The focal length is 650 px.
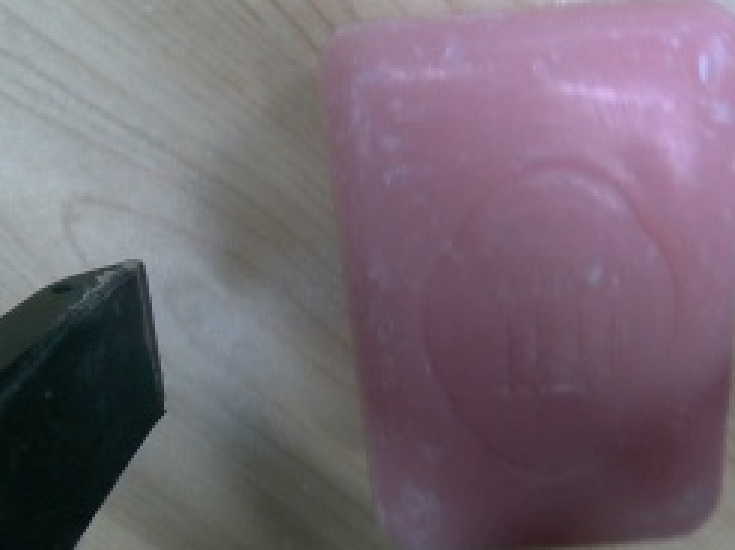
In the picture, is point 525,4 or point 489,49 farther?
point 525,4

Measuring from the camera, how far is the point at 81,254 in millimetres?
114

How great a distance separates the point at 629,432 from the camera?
0.081 m

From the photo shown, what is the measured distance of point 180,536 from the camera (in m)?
0.131

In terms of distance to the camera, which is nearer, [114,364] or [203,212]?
[114,364]

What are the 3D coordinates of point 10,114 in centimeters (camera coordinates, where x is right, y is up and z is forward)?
(-5.5, 2.5, 10.7)

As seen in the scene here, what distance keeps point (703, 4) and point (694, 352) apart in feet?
0.136

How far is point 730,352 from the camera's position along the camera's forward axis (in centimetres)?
7.9

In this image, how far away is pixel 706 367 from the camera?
7.8 centimetres

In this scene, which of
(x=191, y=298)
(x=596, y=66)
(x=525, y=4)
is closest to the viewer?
(x=596, y=66)

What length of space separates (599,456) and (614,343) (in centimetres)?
1.6

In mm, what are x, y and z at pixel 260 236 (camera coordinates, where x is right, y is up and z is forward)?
(-17, 6, 110)

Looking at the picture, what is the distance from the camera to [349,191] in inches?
2.98

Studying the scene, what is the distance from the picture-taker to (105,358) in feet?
0.265

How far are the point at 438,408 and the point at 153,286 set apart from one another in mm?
57

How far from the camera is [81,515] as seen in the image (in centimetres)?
7.6

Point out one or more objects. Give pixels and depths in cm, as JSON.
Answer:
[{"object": "pink soap bar", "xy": [540, 269], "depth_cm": 7.5}]
